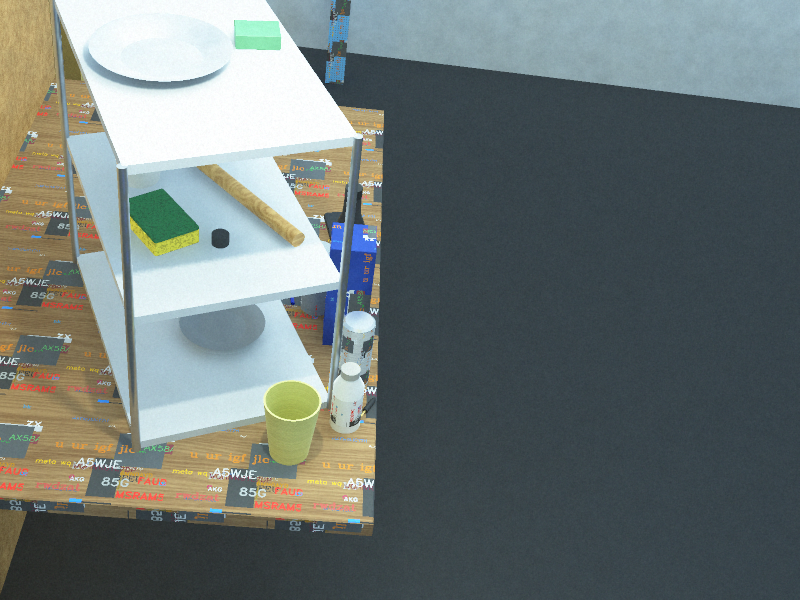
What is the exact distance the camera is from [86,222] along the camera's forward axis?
216.3cm

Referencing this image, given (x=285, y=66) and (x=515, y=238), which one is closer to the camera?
(x=285, y=66)

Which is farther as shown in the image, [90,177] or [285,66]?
[90,177]

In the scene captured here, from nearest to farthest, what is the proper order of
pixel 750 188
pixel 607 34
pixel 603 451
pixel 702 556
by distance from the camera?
pixel 702 556 → pixel 603 451 → pixel 750 188 → pixel 607 34

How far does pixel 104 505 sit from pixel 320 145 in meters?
0.614

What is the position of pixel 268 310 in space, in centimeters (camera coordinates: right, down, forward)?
(-23.0, 1.8, 200.6)

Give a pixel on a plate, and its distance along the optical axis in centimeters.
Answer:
(160, 47), 165.1 centimeters

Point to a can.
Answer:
(358, 342)

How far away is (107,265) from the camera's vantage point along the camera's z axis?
2.051 metres

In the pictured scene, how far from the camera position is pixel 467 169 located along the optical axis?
3.966 m

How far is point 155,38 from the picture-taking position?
167.0cm

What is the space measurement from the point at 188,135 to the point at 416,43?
3.110 m

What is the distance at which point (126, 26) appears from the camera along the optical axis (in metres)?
1.665

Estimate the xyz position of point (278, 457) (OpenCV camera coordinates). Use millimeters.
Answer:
(-185, 240, 1748)

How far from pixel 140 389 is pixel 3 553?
34.58 inches

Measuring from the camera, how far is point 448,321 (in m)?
3.334

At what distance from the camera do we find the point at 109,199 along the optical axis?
5.851 ft

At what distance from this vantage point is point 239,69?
163.6 centimetres

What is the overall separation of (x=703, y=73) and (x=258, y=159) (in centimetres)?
302.9
